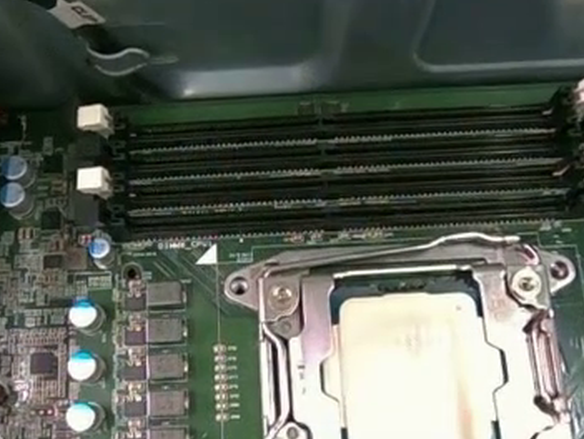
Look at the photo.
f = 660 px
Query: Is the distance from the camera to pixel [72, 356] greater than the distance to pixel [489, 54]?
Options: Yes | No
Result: No
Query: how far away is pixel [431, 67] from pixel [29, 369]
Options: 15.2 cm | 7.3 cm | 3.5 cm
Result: 15.2 cm
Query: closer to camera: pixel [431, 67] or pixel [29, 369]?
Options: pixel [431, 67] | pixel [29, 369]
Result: pixel [29, 369]
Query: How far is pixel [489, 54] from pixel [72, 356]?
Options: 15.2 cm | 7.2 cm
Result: 15.2 cm
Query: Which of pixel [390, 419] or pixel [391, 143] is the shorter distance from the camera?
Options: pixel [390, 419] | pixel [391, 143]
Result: pixel [390, 419]
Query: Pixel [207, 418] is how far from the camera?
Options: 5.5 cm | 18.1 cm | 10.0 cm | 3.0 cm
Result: 18.1 cm
